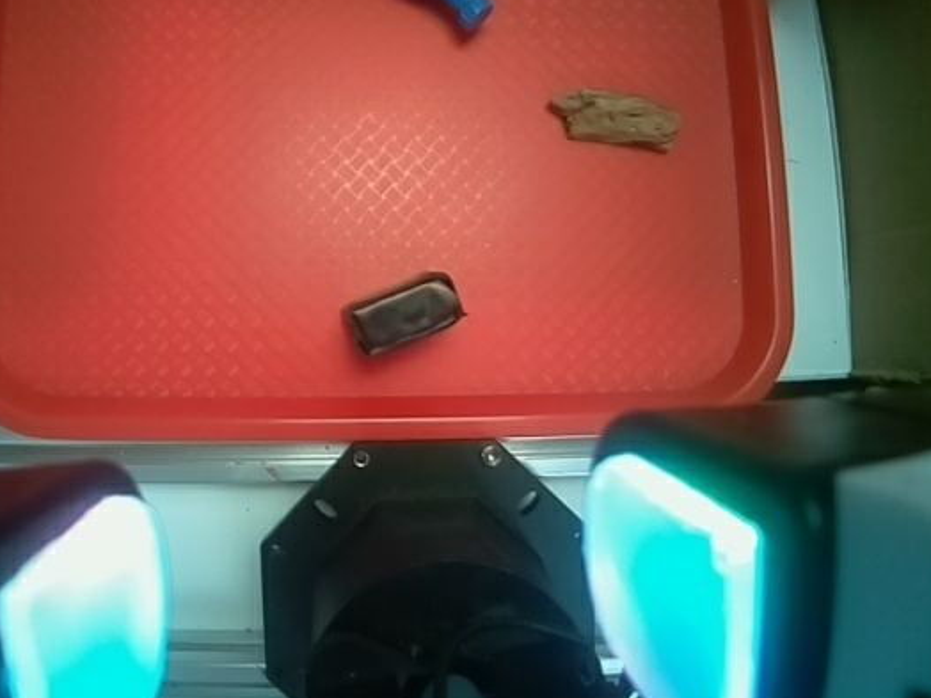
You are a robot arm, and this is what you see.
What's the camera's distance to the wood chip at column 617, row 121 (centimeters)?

That's 29.2 centimeters.

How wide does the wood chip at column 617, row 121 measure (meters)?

I'd estimate 0.026 meters.

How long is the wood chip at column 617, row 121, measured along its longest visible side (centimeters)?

It's 6.5 centimeters long.

